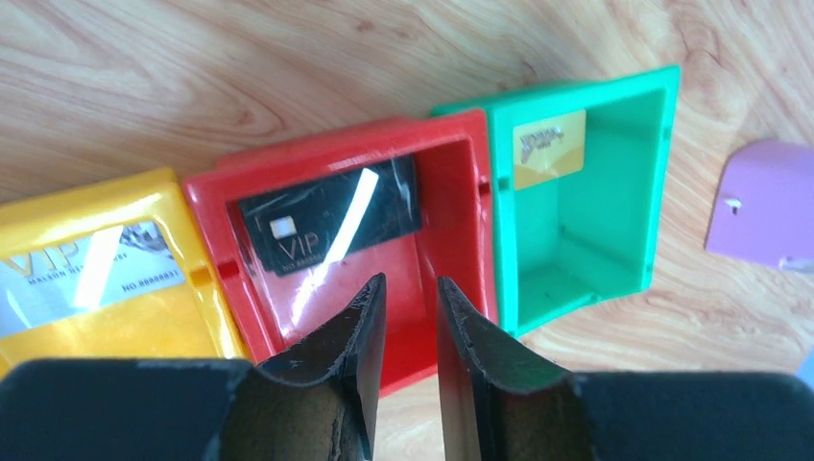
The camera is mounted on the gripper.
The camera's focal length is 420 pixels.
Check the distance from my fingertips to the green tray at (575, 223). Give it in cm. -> about 20.0 cm
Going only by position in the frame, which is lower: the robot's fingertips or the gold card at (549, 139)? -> the robot's fingertips
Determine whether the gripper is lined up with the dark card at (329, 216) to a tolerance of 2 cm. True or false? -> false
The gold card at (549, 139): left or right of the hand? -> right
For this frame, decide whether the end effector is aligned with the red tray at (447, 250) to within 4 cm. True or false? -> false
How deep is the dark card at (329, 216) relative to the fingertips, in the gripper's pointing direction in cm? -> about 6.2 cm
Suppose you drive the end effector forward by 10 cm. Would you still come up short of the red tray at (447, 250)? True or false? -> false
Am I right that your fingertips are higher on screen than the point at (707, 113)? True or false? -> false
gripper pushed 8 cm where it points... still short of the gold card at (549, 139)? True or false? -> true
